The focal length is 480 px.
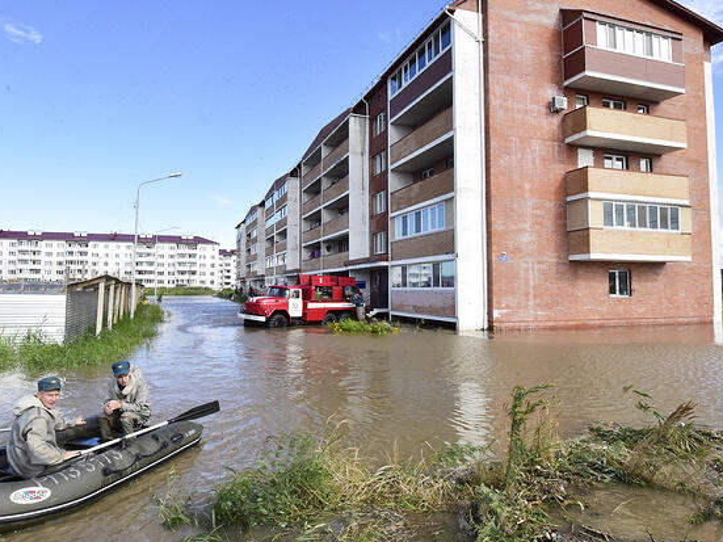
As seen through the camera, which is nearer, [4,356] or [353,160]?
[4,356]

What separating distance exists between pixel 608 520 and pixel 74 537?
14.5 feet

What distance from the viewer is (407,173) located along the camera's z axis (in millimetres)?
26496

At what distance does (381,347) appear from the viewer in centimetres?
1578

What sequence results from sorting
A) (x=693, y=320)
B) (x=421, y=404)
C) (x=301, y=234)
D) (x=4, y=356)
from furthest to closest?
(x=301, y=234) → (x=693, y=320) → (x=4, y=356) → (x=421, y=404)

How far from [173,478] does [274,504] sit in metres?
1.66

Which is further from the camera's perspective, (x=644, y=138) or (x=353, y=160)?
(x=353, y=160)

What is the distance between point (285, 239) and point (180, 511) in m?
47.6

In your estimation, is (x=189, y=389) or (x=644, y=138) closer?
(x=189, y=389)

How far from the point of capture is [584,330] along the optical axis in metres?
20.3

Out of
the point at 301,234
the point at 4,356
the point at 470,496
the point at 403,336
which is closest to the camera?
the point at 470,496

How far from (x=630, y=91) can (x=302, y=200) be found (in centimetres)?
2753

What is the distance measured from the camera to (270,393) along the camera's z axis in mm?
9109

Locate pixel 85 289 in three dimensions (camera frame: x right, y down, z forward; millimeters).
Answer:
(-9352, 628, 16048)

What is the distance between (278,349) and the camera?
49.8 feet

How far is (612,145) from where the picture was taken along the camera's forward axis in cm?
2132

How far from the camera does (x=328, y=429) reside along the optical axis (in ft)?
22.5

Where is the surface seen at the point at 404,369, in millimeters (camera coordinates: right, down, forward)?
(1032, 2382, 11731)

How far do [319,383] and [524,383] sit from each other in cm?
414

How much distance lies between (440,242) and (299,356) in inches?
377

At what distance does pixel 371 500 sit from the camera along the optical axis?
14.1 ft

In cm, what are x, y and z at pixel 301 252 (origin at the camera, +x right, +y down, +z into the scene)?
(-530, -158, 4193)

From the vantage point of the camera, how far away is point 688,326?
2244cm
